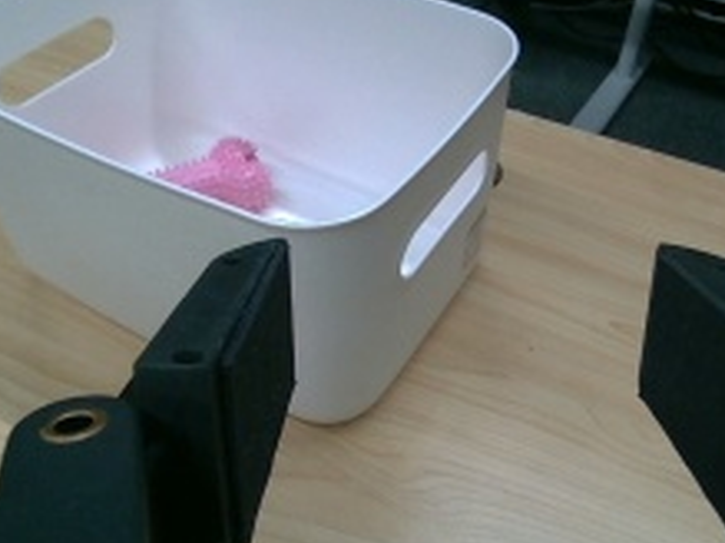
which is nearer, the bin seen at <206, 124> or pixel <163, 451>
It's pixel <163, 451>.

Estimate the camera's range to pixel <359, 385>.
335 mm or so.

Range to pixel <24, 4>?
Maybe 393 mm.

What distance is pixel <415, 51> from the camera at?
That's 393 mm.

